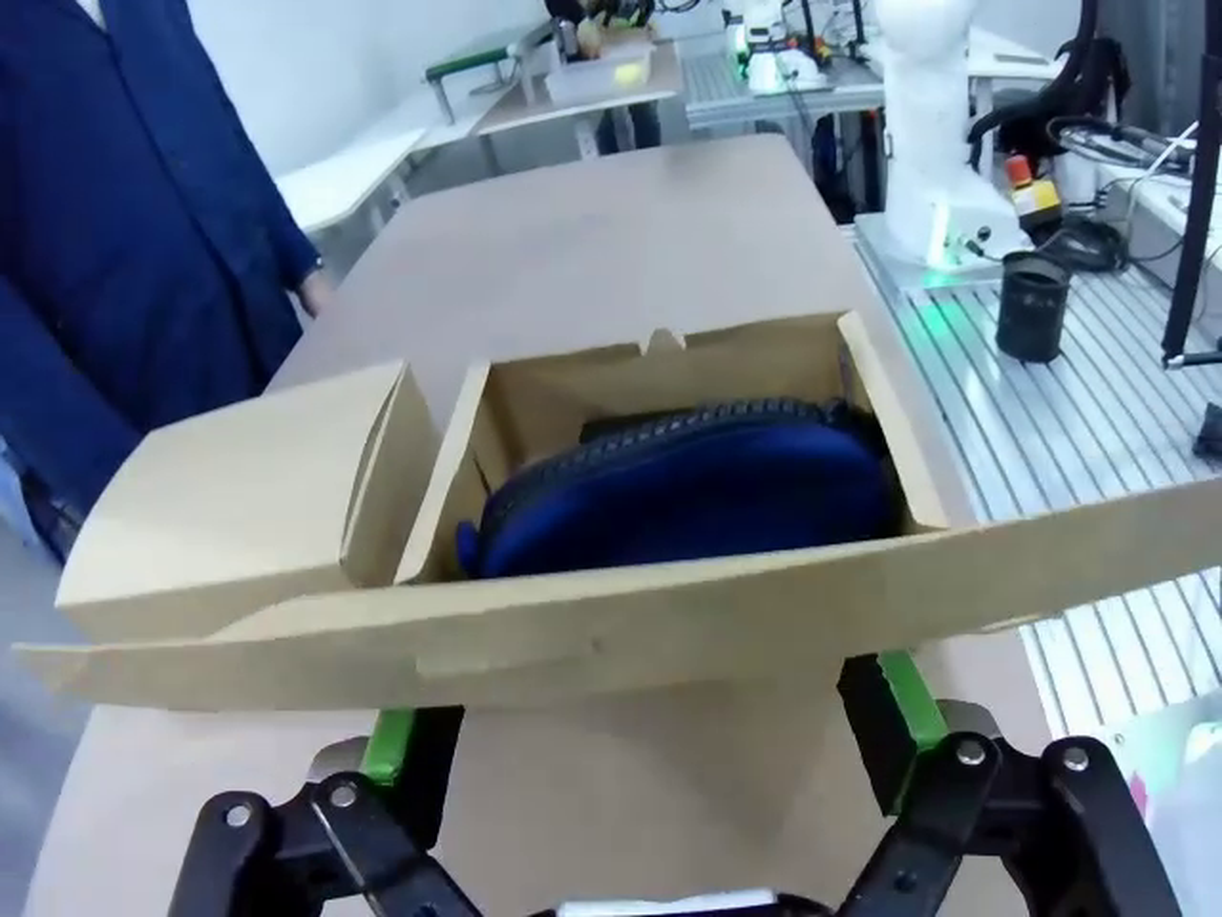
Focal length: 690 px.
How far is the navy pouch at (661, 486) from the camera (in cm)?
33.8
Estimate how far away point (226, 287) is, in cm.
65.8
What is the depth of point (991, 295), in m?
0.764
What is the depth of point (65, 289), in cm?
48.8
